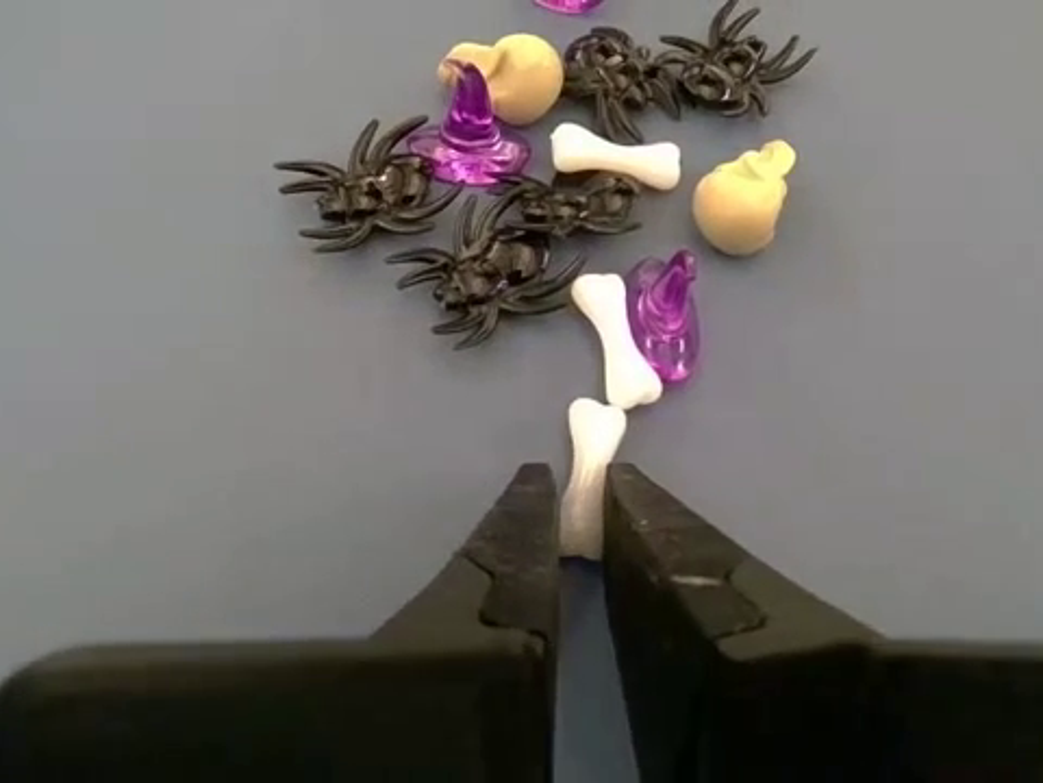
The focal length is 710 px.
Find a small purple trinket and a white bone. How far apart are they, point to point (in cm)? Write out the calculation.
Small purple trinket: pixel (472, 153), depth ≈ 13.2 cm
White bone: pixel (583, 153), depth ≈ 13.0 cm
Offset across the image ≈ 2.1 cm
Depth offset = 13.2 - 13.0 = 0.2 cm
Distance = √(offset across the image² + depth offset²) = √(2.1² + 0.2²) = 2.1 cm
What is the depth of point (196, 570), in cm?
10.4
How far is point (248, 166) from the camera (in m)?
0.134
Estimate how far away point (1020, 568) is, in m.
0.107
